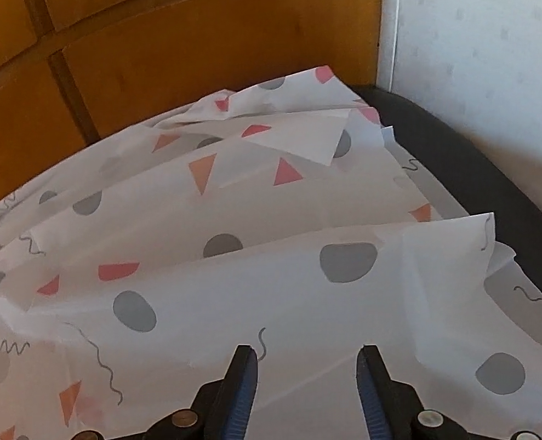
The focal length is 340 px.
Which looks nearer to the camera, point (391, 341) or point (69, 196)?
point (391, 341)

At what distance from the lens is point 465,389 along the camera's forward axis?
6.17 inches

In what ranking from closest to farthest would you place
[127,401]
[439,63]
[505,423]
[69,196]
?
1. [505,423]
2. [127,401]
3. [69,196]
4. [439,63]

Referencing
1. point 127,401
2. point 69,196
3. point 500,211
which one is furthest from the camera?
point 69,196

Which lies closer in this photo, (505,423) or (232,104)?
(505,423)

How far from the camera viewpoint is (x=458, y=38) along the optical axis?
29.9cm

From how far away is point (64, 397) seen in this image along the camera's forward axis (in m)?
0.19

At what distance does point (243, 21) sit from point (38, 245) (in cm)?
30.8

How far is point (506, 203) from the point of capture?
26.2 cm

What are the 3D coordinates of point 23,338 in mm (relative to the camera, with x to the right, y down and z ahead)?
(-223, 93, 225)

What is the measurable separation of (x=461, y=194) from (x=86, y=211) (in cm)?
33.1

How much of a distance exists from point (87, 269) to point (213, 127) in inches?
6.81

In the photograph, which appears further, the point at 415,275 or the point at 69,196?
the point at 69,196

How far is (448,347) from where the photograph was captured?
153mm

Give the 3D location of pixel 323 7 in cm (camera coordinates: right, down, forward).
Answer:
(5.6, -26.4, 35.2)

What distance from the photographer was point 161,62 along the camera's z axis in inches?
12.95

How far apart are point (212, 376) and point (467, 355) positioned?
0.15 meters

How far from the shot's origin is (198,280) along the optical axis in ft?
0.62

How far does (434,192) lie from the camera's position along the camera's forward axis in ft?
0.90

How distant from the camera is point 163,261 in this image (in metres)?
0.25

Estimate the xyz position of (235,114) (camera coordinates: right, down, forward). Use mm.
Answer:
(-36, -105, 322)

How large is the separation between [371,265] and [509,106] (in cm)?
26.2

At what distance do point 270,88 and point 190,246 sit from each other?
0.526 feet
